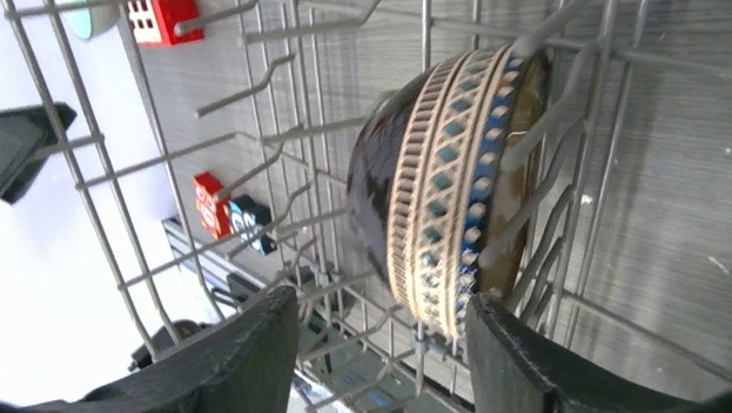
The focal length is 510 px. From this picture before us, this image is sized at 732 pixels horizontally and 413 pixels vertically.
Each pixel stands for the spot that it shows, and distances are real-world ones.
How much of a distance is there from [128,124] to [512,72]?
704 millimetres

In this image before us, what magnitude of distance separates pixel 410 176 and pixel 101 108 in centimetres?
68.3

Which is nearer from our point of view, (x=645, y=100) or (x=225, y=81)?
(x=645, y=100)

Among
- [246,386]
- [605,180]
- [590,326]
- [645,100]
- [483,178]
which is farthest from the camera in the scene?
[590,326]

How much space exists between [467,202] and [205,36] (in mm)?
399

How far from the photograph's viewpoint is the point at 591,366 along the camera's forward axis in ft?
0.274

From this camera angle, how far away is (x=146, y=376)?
0.080 m

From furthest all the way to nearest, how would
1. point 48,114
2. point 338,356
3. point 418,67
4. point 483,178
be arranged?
point 338,356, point 48,114, point 418,67, point 483,178

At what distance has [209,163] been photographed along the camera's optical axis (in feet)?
1.893

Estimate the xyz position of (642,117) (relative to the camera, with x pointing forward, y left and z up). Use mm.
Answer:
(208, -116, 37)

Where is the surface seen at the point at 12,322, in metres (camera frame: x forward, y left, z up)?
(0.697, 0.478, -0.157)

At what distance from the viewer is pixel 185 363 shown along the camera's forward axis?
0.088 metres

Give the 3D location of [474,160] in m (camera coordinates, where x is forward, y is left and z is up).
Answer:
(0.143, -0.031, 0.013)

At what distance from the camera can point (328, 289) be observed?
1.520 feet

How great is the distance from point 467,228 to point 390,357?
315 millimetres

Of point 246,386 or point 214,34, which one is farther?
point 214,34

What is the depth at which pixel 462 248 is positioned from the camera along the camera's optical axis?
14.6 cm

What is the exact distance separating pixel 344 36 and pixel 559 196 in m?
0.171

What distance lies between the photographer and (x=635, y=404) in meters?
0.062

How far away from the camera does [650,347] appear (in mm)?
245

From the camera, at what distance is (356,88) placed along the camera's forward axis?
34.1 cm

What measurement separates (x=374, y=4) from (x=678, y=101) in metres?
0.172

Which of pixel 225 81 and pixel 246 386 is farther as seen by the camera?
pixel 225 81
